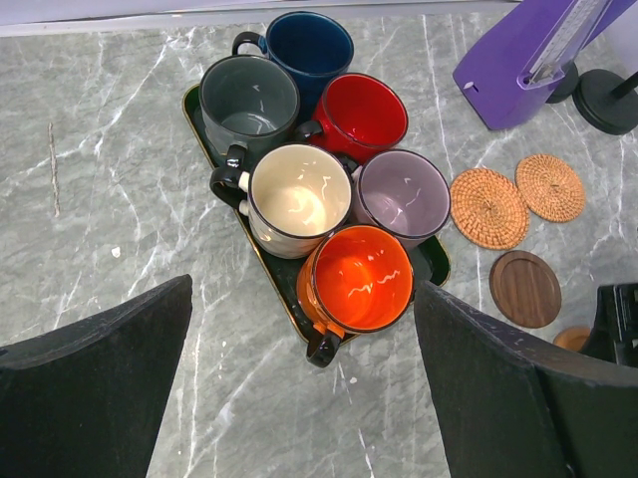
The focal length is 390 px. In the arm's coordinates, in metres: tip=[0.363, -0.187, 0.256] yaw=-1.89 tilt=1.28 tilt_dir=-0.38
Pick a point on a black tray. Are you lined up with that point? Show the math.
Black tray: pixel (271, 267)
Where the gripper would land, going straight down: (255, 355)
Gap right in the image ≈ 0.009 m
Gap up in the image ≈ 0.085 m
Image right, in the arm's axes = (cos(yaw), sin(yaw)) = (cos(-1.89), sin(-1.89)) = (-0.314, -0.949)
Image up, in the arm's axes = (-sin(yaw), cos(yaw)) = (0.949, -0.314)
Move = gap right × image right + gap up × image up = 0.009 × (-0.314, -0.949) + 0.085 × (0.949, -0.314) = (0.078, -0.035) m
Goal = tip + move = (0.363, -0.187) + (0.078, -0.035) = (0.441, -0.222) m
Distance to move = √(0.078² + (-0.035)²) = 0.085 m
Lined up (within 0.02 m)? 0.085 ≥ 0.02, so no
